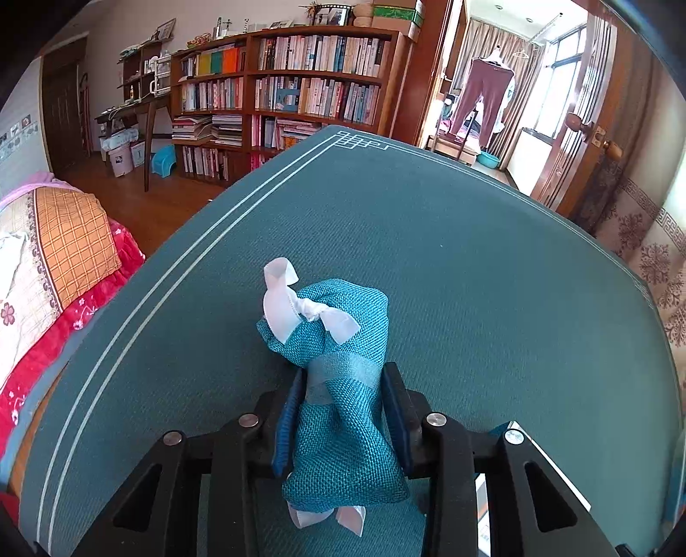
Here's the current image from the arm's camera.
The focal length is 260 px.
Depth to the spot at 407,125, please. Use a full sentence.
The camera is separated from the spot at 407,125 by 1.109 m.
i need the depth for the spot at 471,195
Use a full sentence.
Relative to the camera, the spot at 471,195 sits at a depth of 0.290 m.
Work out how far the spot at 504,142 is from the camera's viewpoint. Use a full sentence.
The distance from the camera to the spot at 504,142 is 2.973 m.
